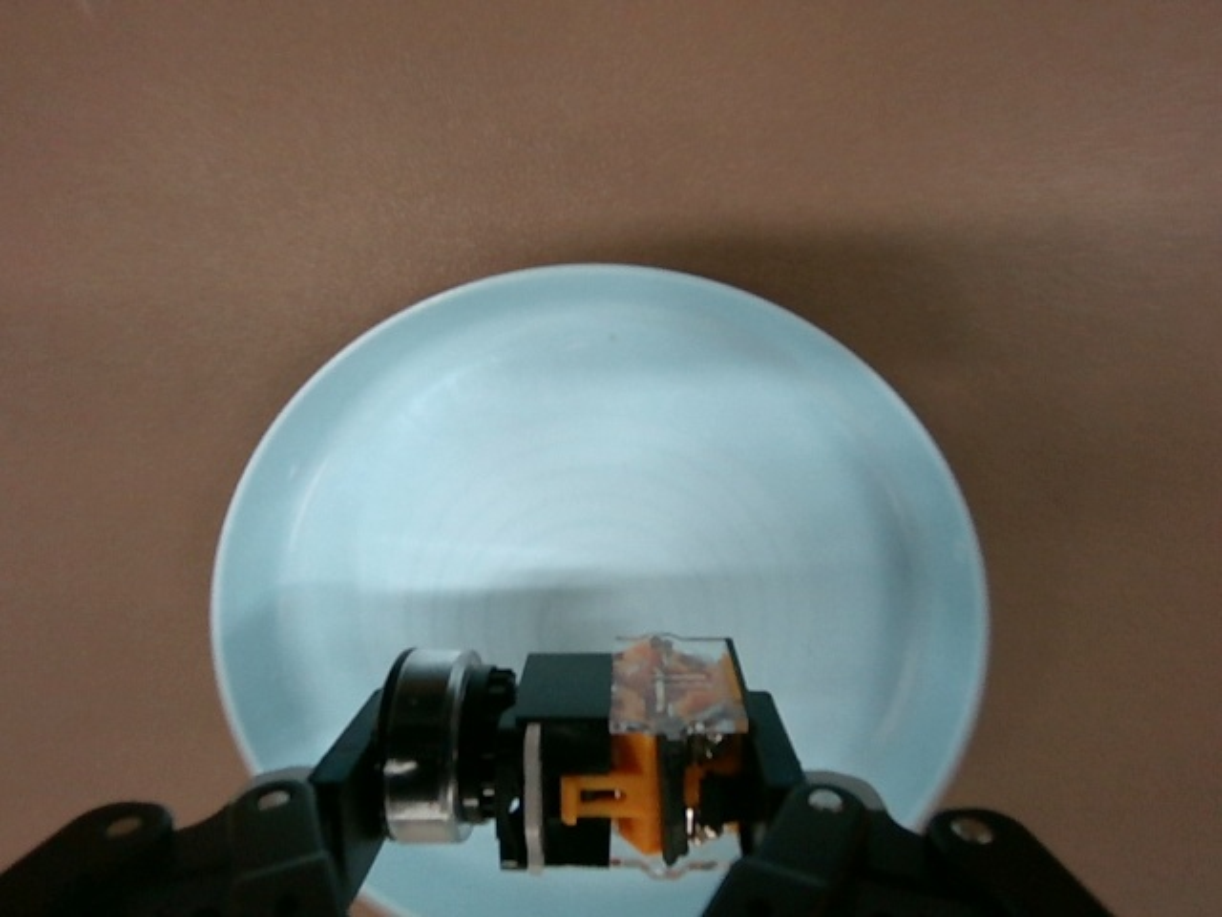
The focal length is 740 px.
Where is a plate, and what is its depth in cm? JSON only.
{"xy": [575, 457], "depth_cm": 18.0}
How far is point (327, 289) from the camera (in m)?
0.177
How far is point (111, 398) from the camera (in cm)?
18.4
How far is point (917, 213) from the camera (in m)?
0.171
